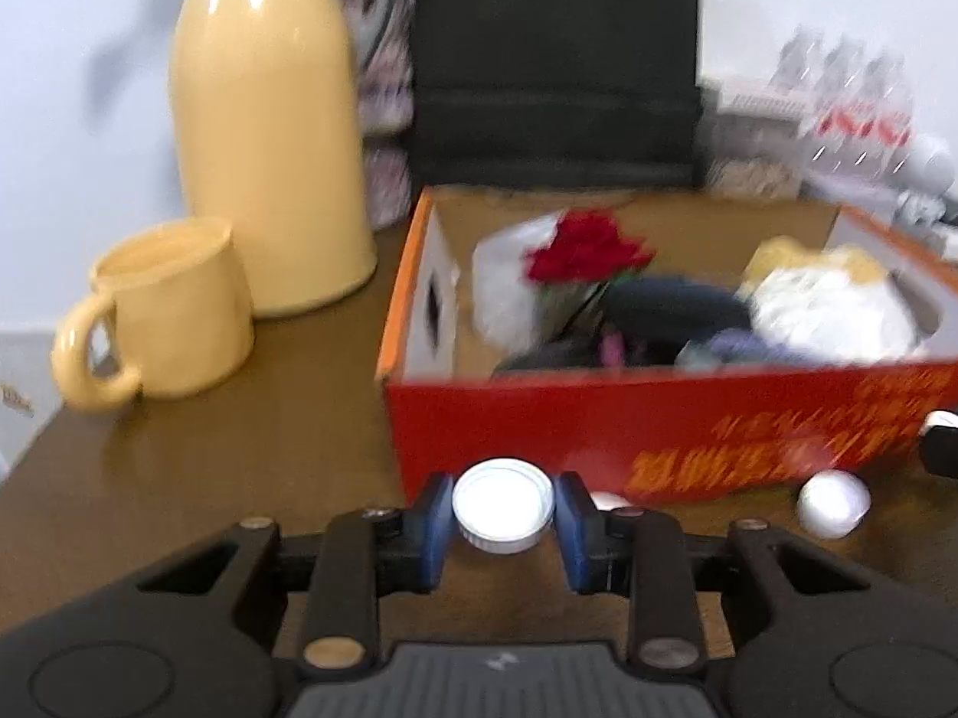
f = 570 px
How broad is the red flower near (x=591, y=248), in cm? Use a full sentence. The span of the red flower near (x=591, y=248) from edge to edge is 4.9 centimetres.
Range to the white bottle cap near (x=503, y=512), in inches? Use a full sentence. From the lens, the white bottle cap near (x=503, y=512) is about 5.8 inches away.
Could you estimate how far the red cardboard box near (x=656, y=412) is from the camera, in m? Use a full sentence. Looking through the camera, the red cardboard box near (x=656, y=412) is about 0.193 metres away.
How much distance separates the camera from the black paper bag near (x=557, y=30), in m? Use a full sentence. In camera coordinates, the black paper bag near (x=557, y=30) has a depth of 0.438 metres.
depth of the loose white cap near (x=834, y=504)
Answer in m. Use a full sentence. The loose white cap near (x=834, y=504) has a depth from the camera of 0.205 metres.
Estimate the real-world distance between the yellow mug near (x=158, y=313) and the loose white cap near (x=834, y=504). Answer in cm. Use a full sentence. A straight line from the yellow mug near (x=158, y=313) to the loose white cap near (x=834, y=504) would be 34.5 centimetres long.
